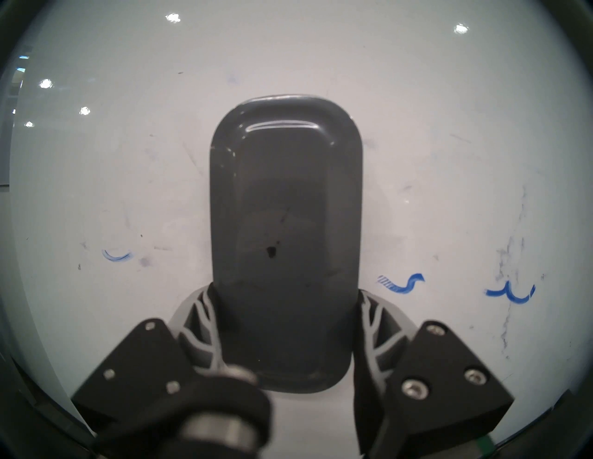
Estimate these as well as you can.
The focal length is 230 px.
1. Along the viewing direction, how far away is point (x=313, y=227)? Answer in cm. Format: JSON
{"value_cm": 8.6}
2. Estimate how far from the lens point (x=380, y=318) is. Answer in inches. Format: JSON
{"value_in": 3.4}
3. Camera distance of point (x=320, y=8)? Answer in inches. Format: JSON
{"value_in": 3.4}
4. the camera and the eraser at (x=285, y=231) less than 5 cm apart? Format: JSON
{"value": false}
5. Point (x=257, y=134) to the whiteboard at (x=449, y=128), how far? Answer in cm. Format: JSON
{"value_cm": 8.5}
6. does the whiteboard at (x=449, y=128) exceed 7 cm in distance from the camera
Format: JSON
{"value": true}
